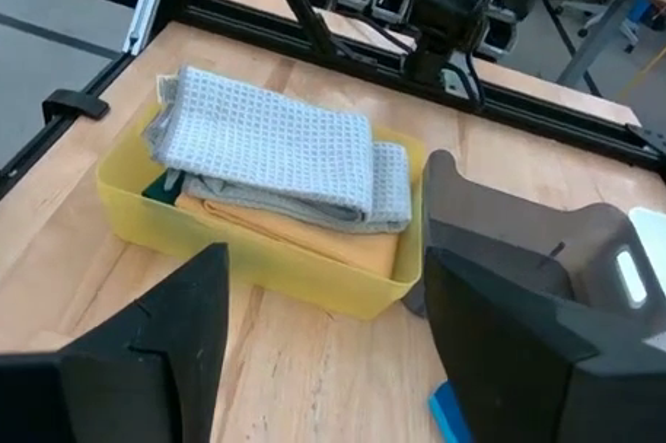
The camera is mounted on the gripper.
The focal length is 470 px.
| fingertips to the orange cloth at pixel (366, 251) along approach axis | 9.8 inches |
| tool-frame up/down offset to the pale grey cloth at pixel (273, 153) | down by 2.3 inches |
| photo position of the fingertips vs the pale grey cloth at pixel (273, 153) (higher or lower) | lower |
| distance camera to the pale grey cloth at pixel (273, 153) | 15.6 inches |
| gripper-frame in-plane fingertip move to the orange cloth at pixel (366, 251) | right by 2.2 inches, then down by 5.2 inches |
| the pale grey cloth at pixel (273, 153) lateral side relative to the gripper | left |
